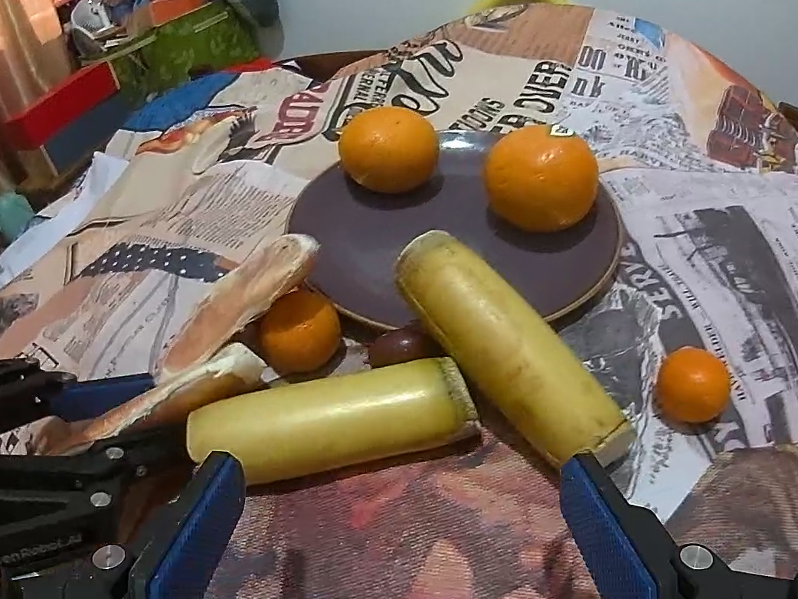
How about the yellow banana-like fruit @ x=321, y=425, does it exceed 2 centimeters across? yes
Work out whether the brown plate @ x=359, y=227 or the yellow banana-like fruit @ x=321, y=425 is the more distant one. the brown plate
